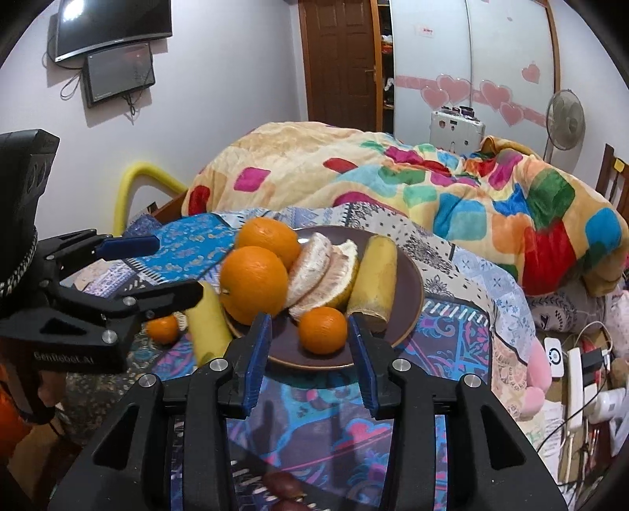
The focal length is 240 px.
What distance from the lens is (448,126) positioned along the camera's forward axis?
1.194 meters

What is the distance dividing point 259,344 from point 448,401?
0.074m

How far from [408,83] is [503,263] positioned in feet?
5.830

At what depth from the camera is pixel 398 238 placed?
365mm

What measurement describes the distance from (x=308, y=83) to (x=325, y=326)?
2.854 m

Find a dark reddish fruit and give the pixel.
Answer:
(283, 486)

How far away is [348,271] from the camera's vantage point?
8.86 inches

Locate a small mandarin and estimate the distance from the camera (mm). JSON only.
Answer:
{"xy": [162, 328], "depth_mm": 190}

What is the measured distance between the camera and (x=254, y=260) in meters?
0.180

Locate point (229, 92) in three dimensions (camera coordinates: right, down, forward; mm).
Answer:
(-594, -1284, 1458)

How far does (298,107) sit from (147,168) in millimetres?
2029

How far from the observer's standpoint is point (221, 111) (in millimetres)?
1465

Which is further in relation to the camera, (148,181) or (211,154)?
(211,154)

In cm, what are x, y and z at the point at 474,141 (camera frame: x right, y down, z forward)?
(106.3, -75.7, 113.8)

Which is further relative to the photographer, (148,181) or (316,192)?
(148,181)

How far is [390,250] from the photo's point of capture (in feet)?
0.744

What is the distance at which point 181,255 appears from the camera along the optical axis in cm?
31.6

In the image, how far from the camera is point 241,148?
0.707 meters

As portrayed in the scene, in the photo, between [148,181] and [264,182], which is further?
[148,181]

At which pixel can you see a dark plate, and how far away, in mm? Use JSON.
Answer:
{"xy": [409, 283], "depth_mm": 220}
